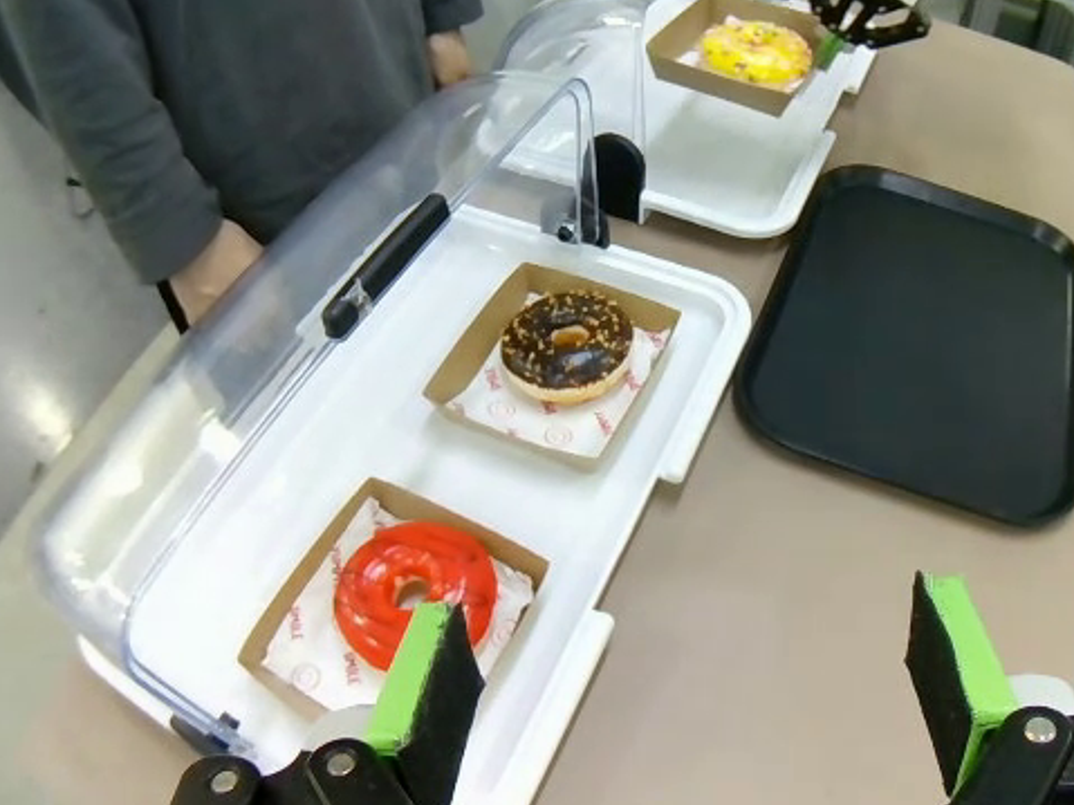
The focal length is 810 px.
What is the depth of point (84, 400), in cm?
157.1
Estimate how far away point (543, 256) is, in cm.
63.1
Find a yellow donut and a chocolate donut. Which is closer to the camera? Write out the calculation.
Yellow donut: at (752, 50), depth ≈ 70.0 cm
Chocolate donut: at (568, 341), depth ≈ 55.8 cm
Compare the depths: 55.8 < 70.0
Answer: chocolate donut
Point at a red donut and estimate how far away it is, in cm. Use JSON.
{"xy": [438, 554], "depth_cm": 44.1}
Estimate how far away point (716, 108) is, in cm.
80.0
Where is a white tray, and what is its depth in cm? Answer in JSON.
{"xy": [359, 420], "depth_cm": 53.7}
